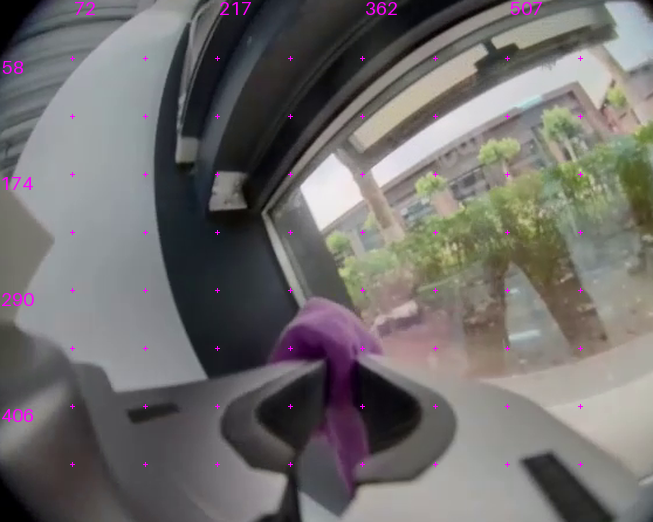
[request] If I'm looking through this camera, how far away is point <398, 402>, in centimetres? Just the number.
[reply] 6.2
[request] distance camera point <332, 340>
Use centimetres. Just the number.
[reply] 10.1
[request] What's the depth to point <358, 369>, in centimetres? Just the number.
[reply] 9.2
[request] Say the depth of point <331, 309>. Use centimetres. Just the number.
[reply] 12.0
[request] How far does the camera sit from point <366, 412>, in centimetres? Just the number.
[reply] 8.3
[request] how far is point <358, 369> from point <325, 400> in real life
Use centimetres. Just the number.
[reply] 3.2
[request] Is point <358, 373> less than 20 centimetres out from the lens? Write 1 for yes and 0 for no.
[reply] 1
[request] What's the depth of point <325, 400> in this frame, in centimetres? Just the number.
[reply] 9.4
